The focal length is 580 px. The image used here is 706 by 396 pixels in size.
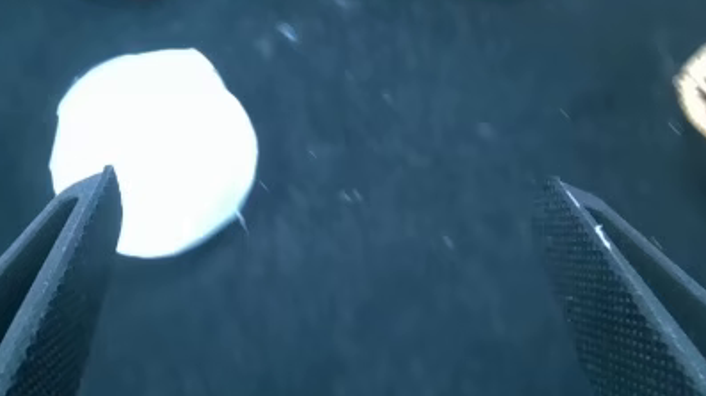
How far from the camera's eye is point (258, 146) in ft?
1.001

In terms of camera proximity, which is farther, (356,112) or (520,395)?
(356,112)

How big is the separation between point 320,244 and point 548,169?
0.366 feet

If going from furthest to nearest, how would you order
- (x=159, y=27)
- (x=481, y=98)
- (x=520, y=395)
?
1. (x=159, y=27)
2. (x=481, y=98)
3. (x=520, y=395)

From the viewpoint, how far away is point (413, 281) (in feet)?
0.888

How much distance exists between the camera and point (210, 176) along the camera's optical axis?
0.299 m

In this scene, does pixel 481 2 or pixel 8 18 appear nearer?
pixel 481 2

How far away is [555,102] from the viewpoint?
29.2cm

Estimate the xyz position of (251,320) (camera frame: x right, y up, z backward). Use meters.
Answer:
(-0.049, -0.059, -0.274)

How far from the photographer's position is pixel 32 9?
35.8 centimetres

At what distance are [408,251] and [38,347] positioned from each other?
0.208 meters

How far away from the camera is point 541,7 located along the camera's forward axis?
1.022 ft

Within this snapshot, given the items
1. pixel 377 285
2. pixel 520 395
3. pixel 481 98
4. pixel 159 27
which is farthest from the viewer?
pixel 159 27

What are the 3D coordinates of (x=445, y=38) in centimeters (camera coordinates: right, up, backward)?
(4.7, 8.3, -31.3)

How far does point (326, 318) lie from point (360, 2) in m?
0.177

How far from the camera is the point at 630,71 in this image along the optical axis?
0.292 meters

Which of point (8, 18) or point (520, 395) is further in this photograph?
point (8, 18)

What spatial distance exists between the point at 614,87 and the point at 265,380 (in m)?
0.215

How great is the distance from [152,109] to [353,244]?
13.6 cm

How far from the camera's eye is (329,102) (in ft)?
1.012

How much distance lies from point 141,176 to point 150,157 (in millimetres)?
12

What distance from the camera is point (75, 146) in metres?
0.308

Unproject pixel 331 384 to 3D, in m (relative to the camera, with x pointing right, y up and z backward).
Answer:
(-0.010, -0.085, -0.259)
